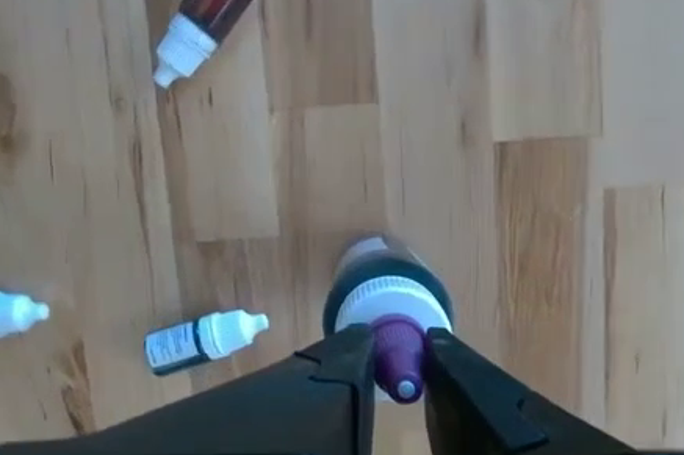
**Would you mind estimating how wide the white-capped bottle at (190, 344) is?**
0.7 inches

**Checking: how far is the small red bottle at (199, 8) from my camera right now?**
7.0 inches

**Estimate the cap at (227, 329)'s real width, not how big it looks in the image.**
0.6 inches

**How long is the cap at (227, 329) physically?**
1.0 inches

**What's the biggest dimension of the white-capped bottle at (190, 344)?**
1.9 inches

